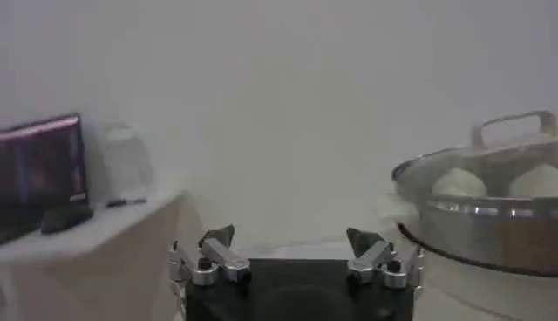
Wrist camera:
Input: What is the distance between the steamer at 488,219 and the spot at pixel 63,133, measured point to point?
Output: 37.5 inches
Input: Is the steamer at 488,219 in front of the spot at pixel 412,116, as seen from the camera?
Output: Yes
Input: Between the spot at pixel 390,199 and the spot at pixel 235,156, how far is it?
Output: 18.2 inches
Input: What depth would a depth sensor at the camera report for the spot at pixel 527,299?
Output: 10.7 inches
